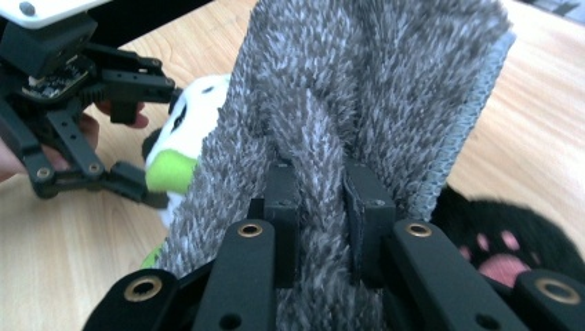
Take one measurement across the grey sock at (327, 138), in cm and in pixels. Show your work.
Real span ≈ 8.8 cm
Edge pixels: (228, 93), (440, 190)
Apparent span = √((440 − 228)² + (190 − 93)²) = 233 px
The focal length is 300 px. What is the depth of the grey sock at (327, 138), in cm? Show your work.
Distance = focal length × real span ÷ apparent span = 300 × 8.8 ÷ 233 = 11.3 cm
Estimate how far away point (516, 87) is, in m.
0.267
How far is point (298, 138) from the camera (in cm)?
9.7
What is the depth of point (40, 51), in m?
0.151
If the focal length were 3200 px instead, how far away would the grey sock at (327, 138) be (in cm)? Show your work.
Distance = focal length × real span ÷ apparent span = 3200 × 8.8 ÷ 233 = 120.9 cm
